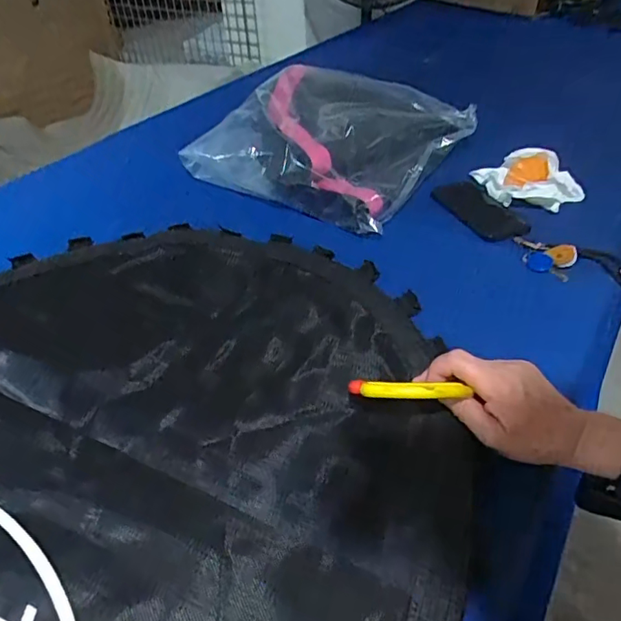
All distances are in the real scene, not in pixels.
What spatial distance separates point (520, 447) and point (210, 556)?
0.912 feet

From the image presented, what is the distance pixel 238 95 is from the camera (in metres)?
0.92

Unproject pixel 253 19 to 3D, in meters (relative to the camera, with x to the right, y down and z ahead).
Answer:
(-0.235, -1.196, 2.114)

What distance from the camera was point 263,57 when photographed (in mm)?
2349

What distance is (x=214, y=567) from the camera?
1.356ft

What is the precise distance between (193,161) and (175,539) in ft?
2.19

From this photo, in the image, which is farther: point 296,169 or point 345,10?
point 345,10

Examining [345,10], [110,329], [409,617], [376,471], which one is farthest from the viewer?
[345,10]

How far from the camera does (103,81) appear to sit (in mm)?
2445

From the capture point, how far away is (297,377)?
55.8 centimetres

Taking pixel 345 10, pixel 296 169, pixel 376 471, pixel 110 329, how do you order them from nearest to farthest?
pixel 376 471 → pixel 110 329 → pixel 296 169 → pixel 345 10

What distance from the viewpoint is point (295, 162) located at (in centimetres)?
78.3

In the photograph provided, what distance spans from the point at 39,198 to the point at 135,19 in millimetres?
1777

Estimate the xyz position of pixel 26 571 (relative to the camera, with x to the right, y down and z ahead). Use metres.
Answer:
(-0.228, 0.209, 0.413)

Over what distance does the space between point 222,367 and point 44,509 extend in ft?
0.70

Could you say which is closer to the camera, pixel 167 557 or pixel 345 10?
pixel 167 557

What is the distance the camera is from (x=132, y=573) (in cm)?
41.2

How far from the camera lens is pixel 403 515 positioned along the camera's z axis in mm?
441

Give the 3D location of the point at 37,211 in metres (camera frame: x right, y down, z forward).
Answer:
(-0.492, -0.178, 0.930)

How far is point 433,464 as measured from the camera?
0.47m

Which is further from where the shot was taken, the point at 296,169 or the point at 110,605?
the point at 296,169

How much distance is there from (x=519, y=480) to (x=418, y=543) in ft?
0.37

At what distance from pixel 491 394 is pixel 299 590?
230 mm
